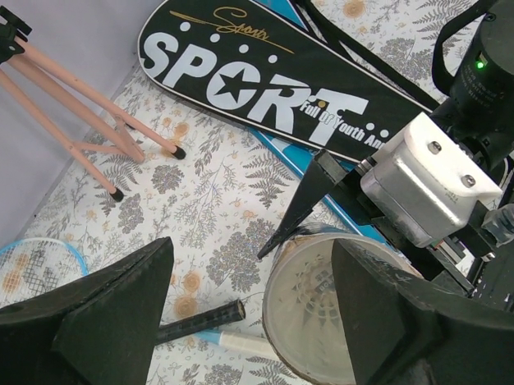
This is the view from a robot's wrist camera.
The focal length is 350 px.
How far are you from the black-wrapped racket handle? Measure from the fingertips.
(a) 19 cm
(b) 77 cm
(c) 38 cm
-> c
